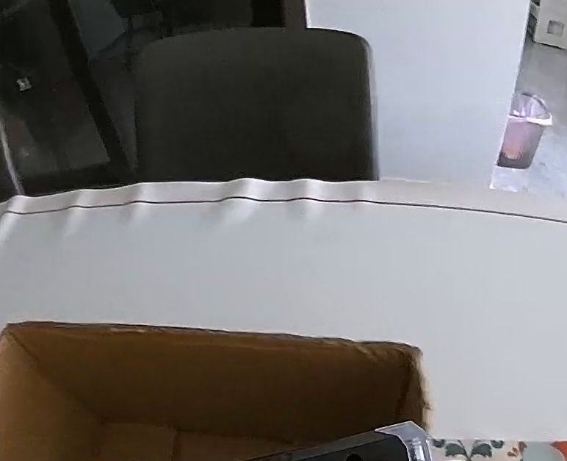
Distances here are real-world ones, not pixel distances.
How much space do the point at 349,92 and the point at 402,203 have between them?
216 mm

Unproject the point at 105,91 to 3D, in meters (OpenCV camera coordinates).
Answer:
(-0.636, -0.541, 1.527)

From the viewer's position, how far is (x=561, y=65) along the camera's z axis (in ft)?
8.50

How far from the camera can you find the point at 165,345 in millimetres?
211

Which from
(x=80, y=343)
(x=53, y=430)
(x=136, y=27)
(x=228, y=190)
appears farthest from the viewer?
(x=136, y=27)

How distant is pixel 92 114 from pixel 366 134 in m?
1.31

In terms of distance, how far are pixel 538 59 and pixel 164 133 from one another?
2905mm

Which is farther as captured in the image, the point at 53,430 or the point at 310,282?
the point at 310,282

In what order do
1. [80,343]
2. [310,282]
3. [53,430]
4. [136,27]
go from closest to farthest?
[80,343] → [53,430] → [310,282] → [136,27]

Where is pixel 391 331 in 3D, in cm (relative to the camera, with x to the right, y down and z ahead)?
(9.2, 8.4, 37.2)

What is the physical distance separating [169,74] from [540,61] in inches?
113.11

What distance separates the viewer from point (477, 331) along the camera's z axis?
36.3cm

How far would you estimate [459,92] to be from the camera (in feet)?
4.11

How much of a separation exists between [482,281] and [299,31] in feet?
1.42

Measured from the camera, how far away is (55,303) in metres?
0.44

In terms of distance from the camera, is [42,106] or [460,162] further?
[42,106]

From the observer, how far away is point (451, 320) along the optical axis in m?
0.37

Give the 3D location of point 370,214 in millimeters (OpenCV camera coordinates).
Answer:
(92, -19, 479)

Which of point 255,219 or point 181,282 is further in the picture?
point 255,219

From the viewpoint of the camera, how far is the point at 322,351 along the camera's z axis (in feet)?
0.63

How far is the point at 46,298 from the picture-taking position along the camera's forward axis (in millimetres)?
449

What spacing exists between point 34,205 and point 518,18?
122.7 cm

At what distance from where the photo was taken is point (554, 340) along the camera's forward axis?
0.35m
